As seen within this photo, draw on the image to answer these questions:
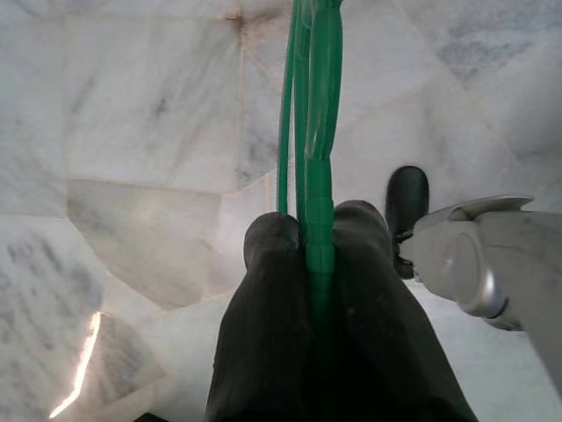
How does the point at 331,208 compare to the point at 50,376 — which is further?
the point at 50,376

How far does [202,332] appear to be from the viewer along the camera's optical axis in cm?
68.9

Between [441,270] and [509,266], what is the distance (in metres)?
0.09

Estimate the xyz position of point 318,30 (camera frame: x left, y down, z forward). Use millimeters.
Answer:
(-7, -35, 67)

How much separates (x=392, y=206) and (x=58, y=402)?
0.83 m

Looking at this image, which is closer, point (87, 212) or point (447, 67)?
point (447, 67)

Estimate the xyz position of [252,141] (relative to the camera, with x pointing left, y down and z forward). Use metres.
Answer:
(0.051, -0.125, 0.615)

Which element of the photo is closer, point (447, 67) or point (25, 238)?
point (447, 67)

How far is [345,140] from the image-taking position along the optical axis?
0.59 m

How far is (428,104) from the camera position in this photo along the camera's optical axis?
1.867 feet

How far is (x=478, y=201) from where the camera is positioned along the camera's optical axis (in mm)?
282

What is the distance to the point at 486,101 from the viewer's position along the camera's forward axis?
0.56 metres

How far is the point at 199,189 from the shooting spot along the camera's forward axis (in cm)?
64.3

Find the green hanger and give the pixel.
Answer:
(313,105)

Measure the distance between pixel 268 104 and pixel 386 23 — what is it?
0.23 metres

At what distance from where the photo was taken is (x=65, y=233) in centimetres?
70.1

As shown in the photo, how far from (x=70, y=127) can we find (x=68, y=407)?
23.99 inches

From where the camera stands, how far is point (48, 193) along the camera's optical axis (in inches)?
27.26
